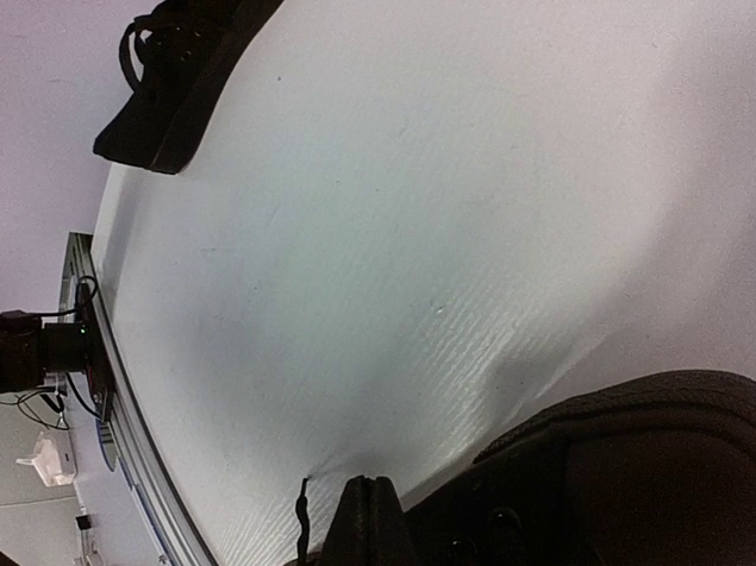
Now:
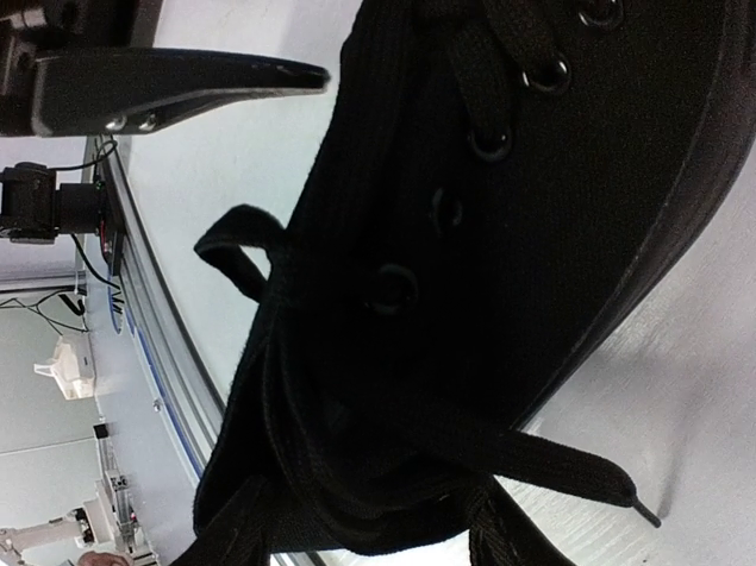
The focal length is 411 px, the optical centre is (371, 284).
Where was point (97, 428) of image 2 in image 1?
[79, 519]
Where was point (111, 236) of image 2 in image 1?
[100, 389]
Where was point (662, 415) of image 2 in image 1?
out of view
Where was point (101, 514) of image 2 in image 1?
out of view
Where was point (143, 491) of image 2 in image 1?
out of view
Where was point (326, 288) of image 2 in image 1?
out of view
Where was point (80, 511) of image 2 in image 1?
out of view
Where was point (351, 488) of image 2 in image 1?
out of view
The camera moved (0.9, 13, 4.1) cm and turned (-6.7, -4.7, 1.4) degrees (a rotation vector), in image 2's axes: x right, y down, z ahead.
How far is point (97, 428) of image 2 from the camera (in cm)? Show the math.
In image 1: (79, 519)
Lens distortion: too large to triangulate
Estimated depth ~ 62.6 cm
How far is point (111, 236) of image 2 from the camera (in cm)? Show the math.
In image 1: (100, 389)
Lens distortion: too large to triangulate
Estimated depth ~ 38.4 cm
